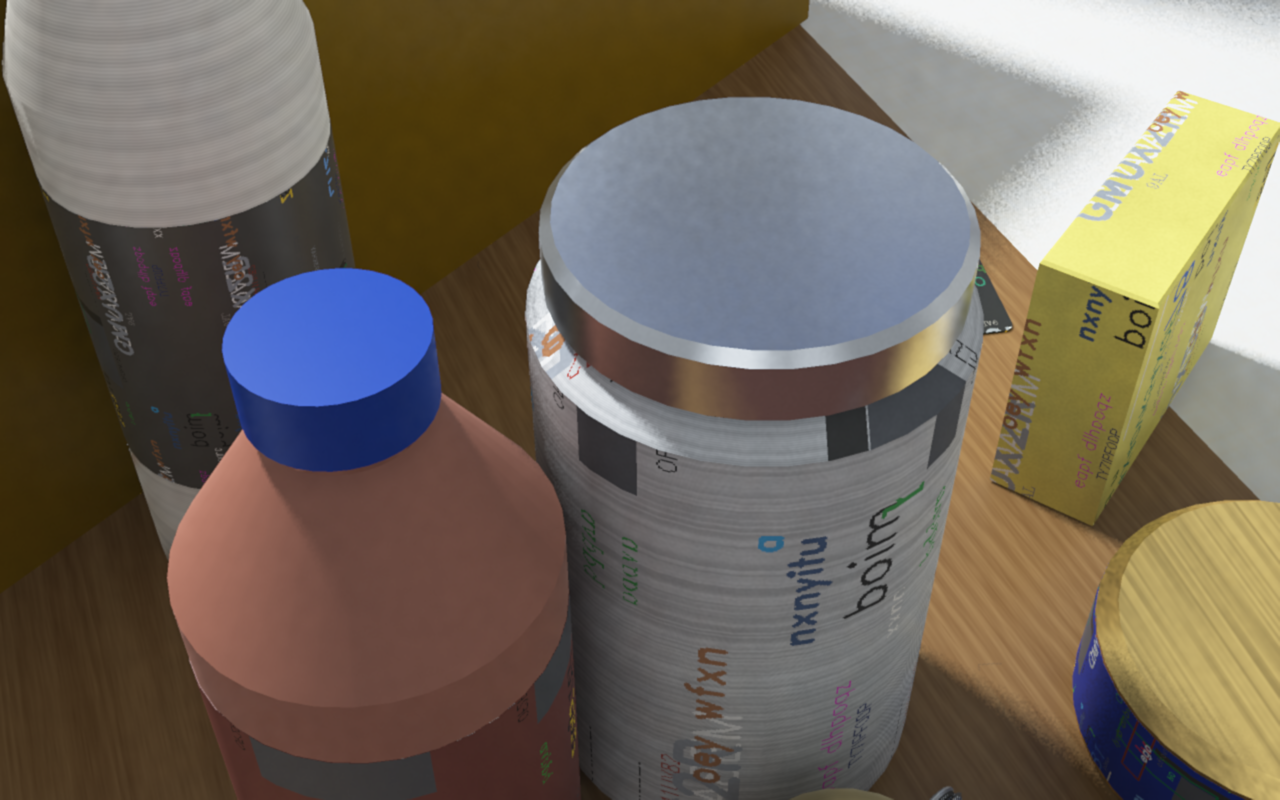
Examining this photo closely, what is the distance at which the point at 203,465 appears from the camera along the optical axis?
0.340 m

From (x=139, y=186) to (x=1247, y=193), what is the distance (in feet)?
0.875

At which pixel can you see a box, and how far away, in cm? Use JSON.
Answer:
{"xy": [1130, 303], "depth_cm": 34.2}

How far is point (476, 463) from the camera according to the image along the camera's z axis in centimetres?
23.5

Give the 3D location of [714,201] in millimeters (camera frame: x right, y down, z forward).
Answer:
(13, -34, 257)

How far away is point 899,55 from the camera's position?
22.00 inches

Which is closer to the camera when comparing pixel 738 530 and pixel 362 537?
pixel 362 537

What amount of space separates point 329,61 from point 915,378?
205 millimetres

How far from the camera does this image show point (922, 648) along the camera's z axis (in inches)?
14.26

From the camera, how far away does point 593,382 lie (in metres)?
0.249

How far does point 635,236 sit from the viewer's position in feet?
0.822

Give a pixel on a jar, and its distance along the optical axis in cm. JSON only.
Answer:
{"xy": [750, 437], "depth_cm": 24.0}

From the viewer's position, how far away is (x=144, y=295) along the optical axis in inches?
12.05

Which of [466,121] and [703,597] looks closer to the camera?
[703,597]

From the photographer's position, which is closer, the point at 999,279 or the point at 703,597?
the point at 703,597

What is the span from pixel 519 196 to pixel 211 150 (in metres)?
0.197

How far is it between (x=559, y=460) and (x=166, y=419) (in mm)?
111

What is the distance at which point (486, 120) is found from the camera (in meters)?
0.447

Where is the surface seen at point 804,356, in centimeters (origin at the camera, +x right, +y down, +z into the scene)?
(2.5, -0.7, 23.0)
